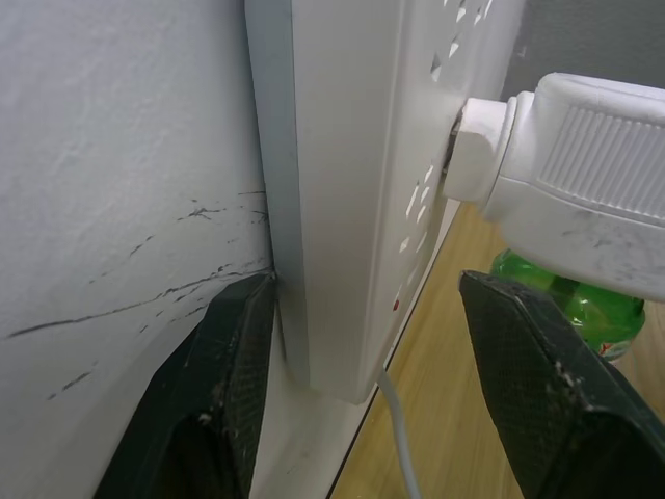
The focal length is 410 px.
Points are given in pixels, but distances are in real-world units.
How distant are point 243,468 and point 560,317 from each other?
0.059m

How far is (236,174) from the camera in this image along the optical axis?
83 millimetres

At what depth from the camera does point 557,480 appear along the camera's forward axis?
2.47 inches

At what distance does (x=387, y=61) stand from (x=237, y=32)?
0.028 meters

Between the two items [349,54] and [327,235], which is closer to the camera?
[349,54]

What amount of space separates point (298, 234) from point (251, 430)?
0.042 meters

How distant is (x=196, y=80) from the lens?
0.068 meters

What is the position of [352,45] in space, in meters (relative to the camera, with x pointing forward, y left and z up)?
(0.063, -0.003, 0.032)

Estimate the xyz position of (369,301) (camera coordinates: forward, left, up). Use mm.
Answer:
(97, -9, -12)

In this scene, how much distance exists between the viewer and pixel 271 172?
0.085 meters

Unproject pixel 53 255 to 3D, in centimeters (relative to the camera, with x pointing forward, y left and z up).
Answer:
(5.8, 4.0, -0.1)

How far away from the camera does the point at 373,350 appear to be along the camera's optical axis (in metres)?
0.115

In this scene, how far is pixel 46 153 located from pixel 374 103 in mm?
49

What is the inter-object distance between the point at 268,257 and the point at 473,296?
0.048 metres

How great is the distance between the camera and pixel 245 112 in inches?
3.15

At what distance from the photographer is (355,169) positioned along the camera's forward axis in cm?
7.7

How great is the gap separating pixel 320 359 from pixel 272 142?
0.204ft

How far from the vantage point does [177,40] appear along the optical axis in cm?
6.3

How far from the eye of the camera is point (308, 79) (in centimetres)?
6.9

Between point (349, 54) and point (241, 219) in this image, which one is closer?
point (349, 54)
